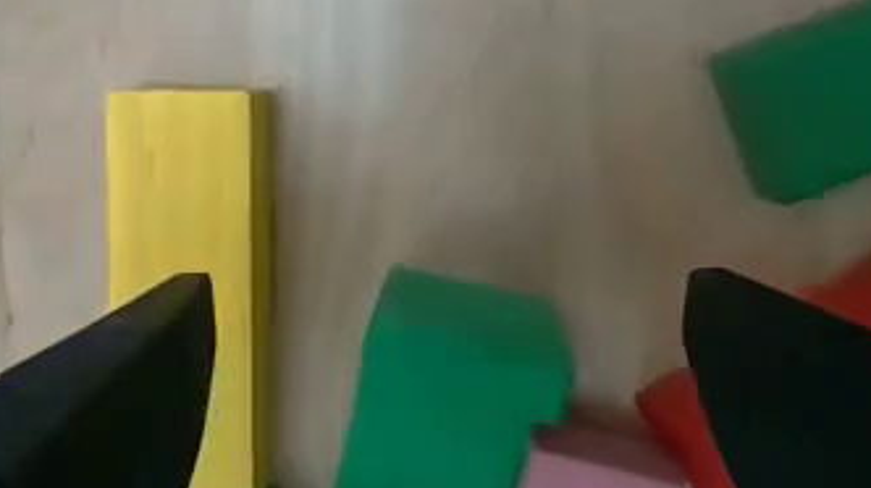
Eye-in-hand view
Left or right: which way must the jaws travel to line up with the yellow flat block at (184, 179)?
Confirmed: left.
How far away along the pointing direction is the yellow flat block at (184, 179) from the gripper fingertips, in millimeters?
29 millimeters.
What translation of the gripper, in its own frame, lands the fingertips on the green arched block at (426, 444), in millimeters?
You'd move 1 millimeter left, 28 millimeters down and 12 millimeters forward.
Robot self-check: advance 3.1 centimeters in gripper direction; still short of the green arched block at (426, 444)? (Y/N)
N
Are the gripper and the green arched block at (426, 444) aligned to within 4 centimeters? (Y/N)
Y
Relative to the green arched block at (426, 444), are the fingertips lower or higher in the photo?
The fingertips are higher in the photo.
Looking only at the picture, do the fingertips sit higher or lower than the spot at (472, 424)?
In the picture, the fingertips appear higher than the spot at (472, 424).
